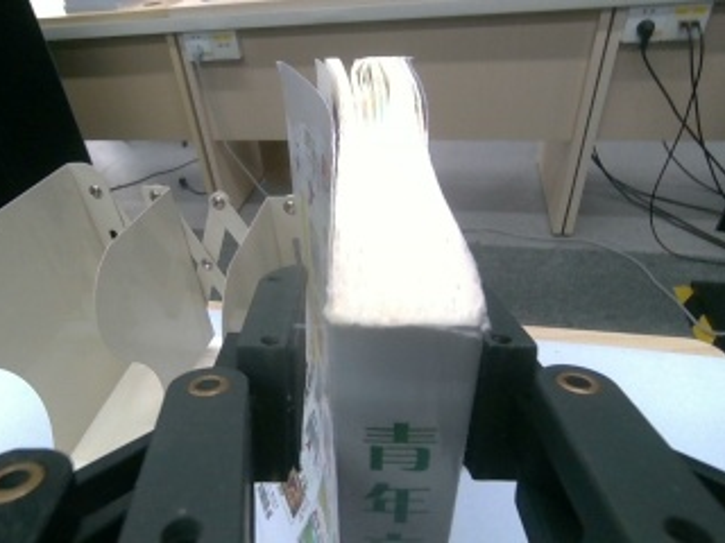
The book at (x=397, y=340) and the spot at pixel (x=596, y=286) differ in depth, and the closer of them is the book at (x=397, y=340).
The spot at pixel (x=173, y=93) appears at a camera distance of 5.0 feet.
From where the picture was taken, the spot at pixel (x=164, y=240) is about 1.0 feet away.
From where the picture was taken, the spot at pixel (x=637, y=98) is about 4.4 feet away.
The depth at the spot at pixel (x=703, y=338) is 4.2 feet.
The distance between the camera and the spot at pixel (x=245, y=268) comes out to 0.9 feet.
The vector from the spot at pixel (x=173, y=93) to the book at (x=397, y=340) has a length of 5.6 feet.
